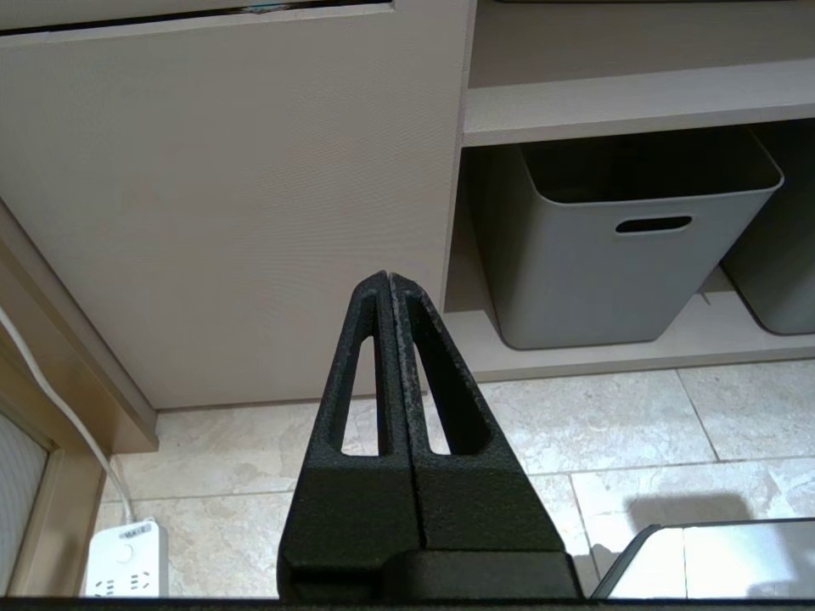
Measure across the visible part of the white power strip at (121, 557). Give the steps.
True size ≈ 9.8 cm
Edges: (88, 557), (166, 557)
Size in pixels = 166 − 88 = 78 px
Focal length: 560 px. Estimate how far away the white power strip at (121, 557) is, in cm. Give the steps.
Depth = focal length × true size ÷ size in pixels = 560 × 9.8 ÷ 78 = 70.4 cm
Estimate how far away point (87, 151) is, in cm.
45.7
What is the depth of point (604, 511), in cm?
71.2
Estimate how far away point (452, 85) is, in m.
0.428
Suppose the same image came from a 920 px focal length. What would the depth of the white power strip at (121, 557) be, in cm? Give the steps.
Depth = focal length × true size ÷ size in pixels = 920 × 9.8 ÷ 78 = 115.6 cm
